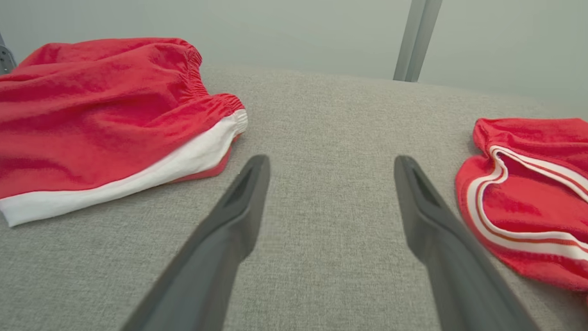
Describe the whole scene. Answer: A grey, fabric-like surface stretches out in front of a pale wall or panel, with a grey vertical strip near the top. A red garment with a white band lies on the left, and another red one with white stripes lies on the right, partly out of view. Two dark gripper fingers come up from the bottom, with empty surface between them.
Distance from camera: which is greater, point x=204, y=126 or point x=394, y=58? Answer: point x=394, y=58
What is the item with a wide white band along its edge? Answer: A red piece of clothing
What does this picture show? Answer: Two red and white pieces of fabric lie on a grey surface, with a gripper's two dark fingers reaching in from below.
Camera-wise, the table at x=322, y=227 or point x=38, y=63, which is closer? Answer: table at x=322, y=227
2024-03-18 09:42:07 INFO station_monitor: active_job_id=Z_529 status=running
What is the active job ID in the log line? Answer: Z_529
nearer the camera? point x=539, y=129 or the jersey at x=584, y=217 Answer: jersey at x=584, y=217
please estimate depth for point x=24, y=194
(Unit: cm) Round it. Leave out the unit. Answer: 21
